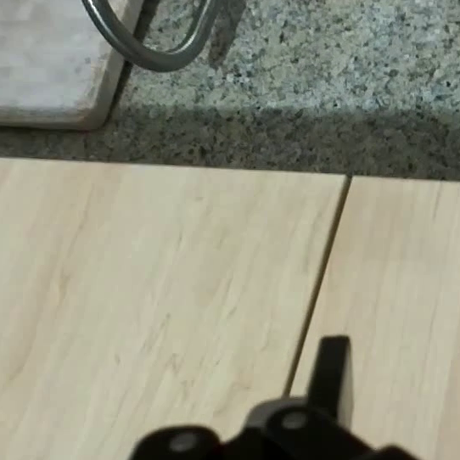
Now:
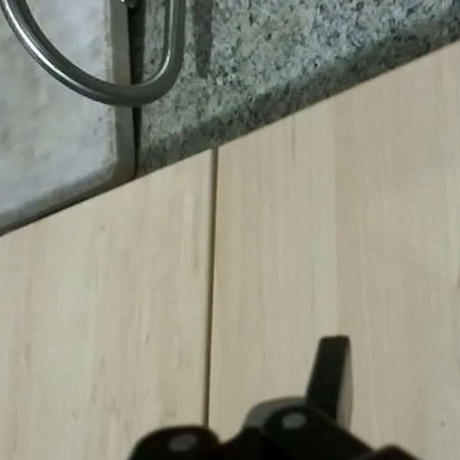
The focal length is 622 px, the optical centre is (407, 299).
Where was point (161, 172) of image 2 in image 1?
[285, 174]
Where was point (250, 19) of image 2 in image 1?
[281, 37]
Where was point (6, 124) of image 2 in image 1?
out of view
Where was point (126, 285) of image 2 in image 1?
[216, 258]
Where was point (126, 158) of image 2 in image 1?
[102, 108]
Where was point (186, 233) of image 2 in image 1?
[302, 236]
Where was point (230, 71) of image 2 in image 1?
[244, 74]
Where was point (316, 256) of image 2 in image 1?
[439, 300]
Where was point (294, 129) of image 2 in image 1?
[439, 191]
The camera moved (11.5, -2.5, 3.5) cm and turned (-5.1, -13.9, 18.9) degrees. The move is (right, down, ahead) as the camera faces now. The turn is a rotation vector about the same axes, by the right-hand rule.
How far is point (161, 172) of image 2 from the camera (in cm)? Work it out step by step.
Same point in image 1: (285, 174)
Lens distortion: small
Without the rotation = (285, 174) rotated by (5.1, 13.9, -18.9) degrees = (391, 142)
Parallax in x = 391 − 161 = 230 px
Pixels from centre = 391 − 407 = -16 px
Depth = (focal length × move right − pixels from centre × move ahead) ÷ parallax = (622 × 11.5 − (-16) × 3.5) ÷ 230 = (7153 − (-56)) ÷ 230 = 7209 ÷ 230 = 31.3 cm
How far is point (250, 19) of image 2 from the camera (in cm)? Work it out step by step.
Same point in image 1: (281, 37)
Lens distortion: small
Without the rotation = (281, 37) rotated by (5.1, 13.9, -18.9) degrees = (342, 12)
Parallax in x = 342 − 250 = 92 px
Pixels from centre = 342 − 407 = -65 px
Depth = (focal length × move right − pixels from centre × move ahead) ÷ parallax = (622 × 11.5 − (-65) × 3.5) ÷ 92 = (7153 − (-227.5)) ÷ 92 = 7380.5 ÷ 92 = 80.2 cm
